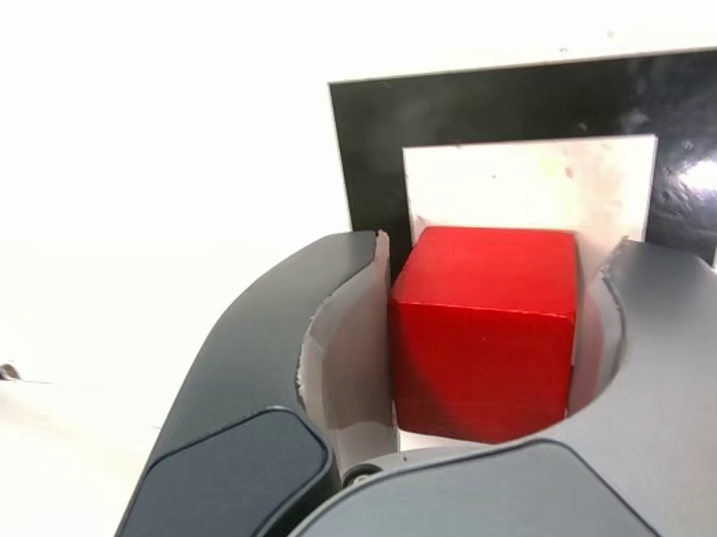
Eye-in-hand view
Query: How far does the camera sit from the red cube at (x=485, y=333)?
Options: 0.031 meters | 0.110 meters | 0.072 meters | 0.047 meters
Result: 0.110 meters
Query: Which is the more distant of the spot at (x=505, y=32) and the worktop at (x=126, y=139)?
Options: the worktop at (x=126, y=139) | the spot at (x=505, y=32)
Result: the worktop at (x=126, y=139)
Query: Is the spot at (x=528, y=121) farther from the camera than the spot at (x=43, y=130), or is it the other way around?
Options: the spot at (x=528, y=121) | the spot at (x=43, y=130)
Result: the spot at (x=43, y=130)
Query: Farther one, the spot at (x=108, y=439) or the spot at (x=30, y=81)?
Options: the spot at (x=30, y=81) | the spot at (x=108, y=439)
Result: the spot at (x=108, y=439)
